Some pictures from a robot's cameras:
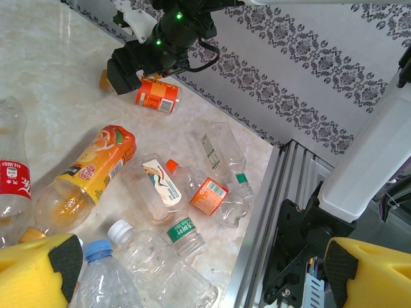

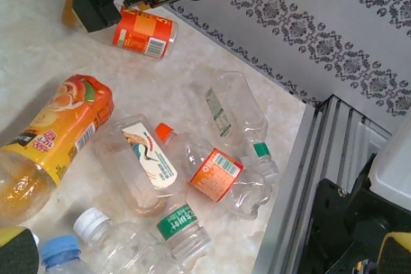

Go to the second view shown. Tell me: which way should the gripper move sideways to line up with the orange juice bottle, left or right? Left.
